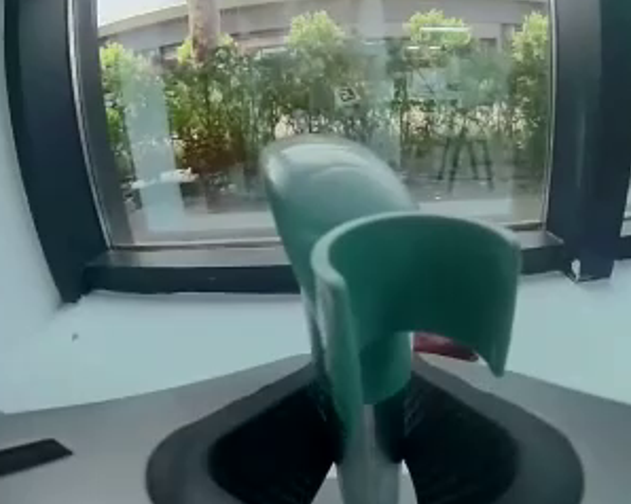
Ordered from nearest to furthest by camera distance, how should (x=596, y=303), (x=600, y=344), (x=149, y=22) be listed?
(x=600, y=344) < (x=596, y=303) < (x=149, y=22)

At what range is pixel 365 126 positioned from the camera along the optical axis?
49.5cm

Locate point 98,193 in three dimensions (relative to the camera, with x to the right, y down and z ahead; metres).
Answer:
(-0.441, -0.101, 0.595)

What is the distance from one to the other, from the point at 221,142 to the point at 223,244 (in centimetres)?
18.3

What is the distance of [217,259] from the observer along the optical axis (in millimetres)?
547

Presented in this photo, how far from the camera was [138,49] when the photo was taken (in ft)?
1.580

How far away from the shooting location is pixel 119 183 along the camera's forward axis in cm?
60.8

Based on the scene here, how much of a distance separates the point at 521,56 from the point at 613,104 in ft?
0.577

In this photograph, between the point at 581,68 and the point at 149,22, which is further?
the point at 149,22

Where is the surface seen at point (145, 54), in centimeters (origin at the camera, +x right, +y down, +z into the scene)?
(-32.1, -33.7, 48.4)

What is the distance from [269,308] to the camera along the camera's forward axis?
507mm

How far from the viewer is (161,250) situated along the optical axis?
601 millimetres

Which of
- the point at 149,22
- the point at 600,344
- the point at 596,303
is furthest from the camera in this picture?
the point at 149,22

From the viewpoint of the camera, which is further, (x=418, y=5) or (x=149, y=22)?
(x=149, y=22)

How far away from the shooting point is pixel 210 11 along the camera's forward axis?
1.436 ft

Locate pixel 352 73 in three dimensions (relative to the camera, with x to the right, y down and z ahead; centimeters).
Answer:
(5.3, -28.5, 45.7)

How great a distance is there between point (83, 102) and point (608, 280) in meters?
1.004

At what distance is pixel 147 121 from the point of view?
21.40 inches

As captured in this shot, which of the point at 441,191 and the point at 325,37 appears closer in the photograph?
the point at 325,37

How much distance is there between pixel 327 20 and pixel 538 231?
524 millimetres

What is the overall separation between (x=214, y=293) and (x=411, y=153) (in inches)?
16.15

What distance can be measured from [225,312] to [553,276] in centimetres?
53.7

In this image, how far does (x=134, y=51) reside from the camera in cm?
48.4
